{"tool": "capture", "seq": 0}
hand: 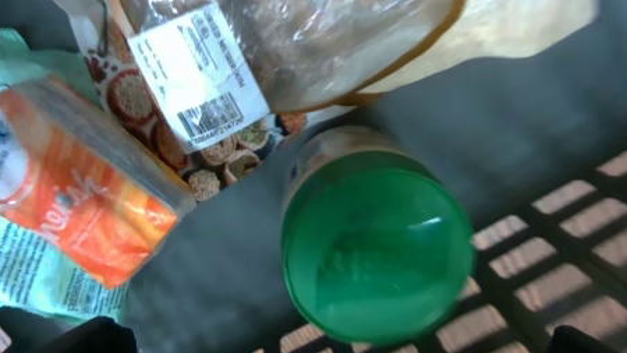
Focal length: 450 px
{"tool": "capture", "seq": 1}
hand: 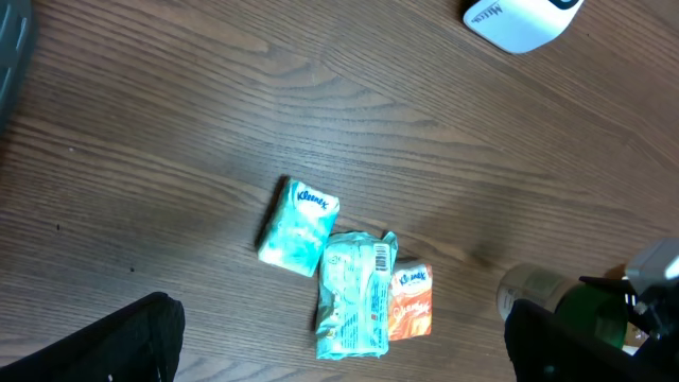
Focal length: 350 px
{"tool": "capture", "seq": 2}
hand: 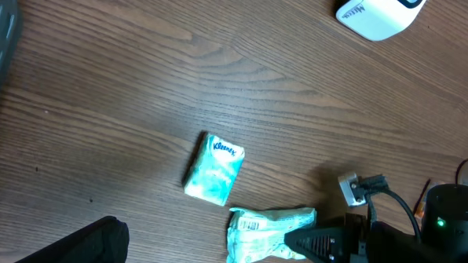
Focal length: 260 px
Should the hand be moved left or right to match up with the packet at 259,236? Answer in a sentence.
Relative to the gripper, the packet at 259,236 is on the right.
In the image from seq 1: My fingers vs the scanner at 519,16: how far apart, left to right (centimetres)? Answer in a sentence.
Laterally, the scanner at 519,16 lies away from the gripper tips by 16.9 cm to the right.
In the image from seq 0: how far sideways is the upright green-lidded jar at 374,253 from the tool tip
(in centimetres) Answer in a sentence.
With respect to the gripper tips, the lateral displacement of the upright green-lidded jar at 374,253 is 1.4 cm to the right.
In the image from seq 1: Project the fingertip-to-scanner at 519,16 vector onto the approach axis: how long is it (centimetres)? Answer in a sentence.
Counting only the direction the gripper points, the scanner at 519,16 is ahead of the jaw tips by 29.3 cm.
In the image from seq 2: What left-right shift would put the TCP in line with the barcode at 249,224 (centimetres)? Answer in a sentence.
I need to move sideways to line up with the barcode at 249,224, and the move is 0.7 cm to the right.
